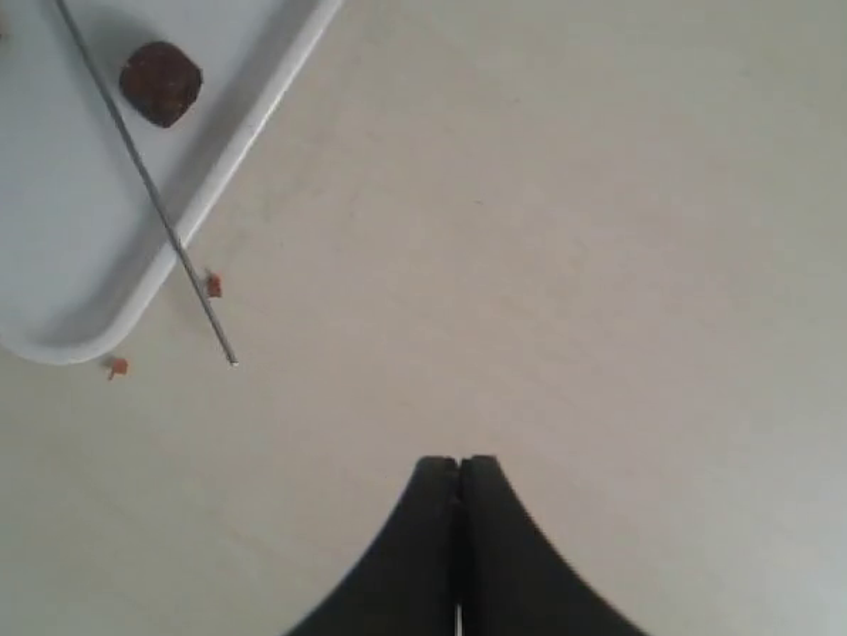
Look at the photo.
Measured from the fingertips, the tray at 87,255 is 0.20 metres away.
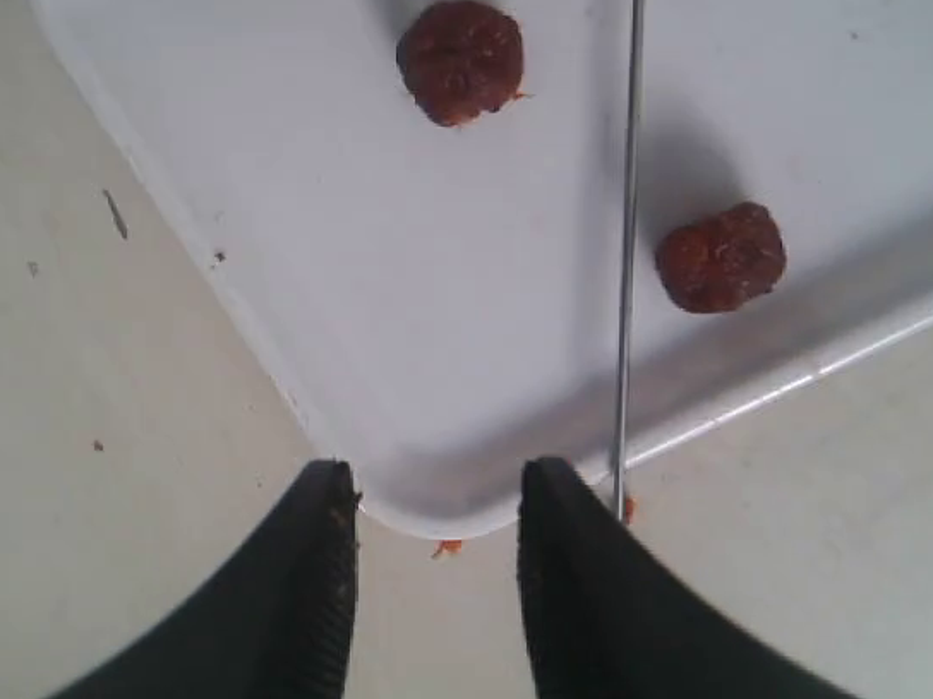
Measured from the fingertips, the tray at 417,276 is 0.10 metres away.
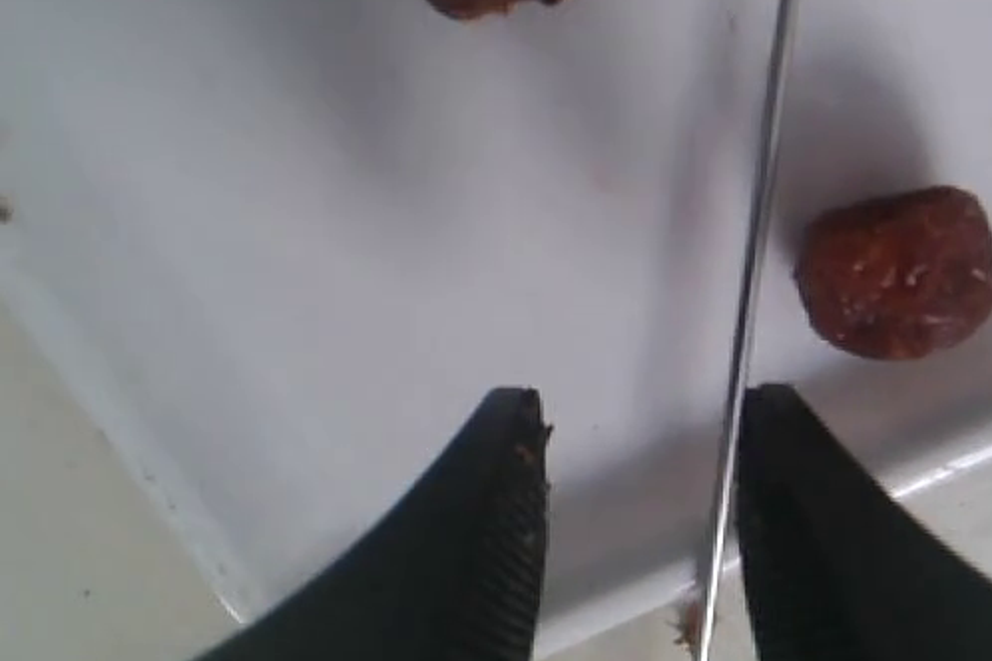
Measured from the fingertips, the tray at 321,210 is 0.06 metres away.
